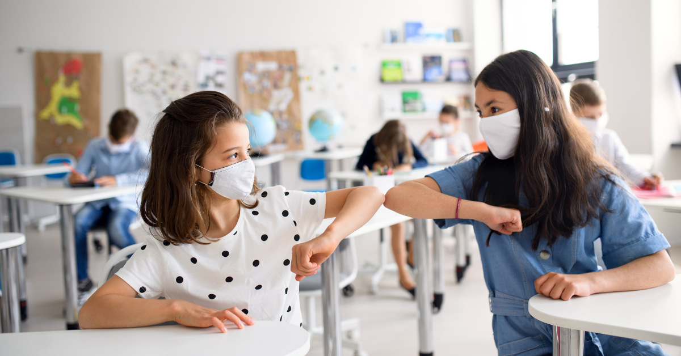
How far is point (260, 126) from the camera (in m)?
4.24
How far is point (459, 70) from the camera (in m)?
5.75
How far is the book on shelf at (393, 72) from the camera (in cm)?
564.8
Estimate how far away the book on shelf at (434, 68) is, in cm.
569.5
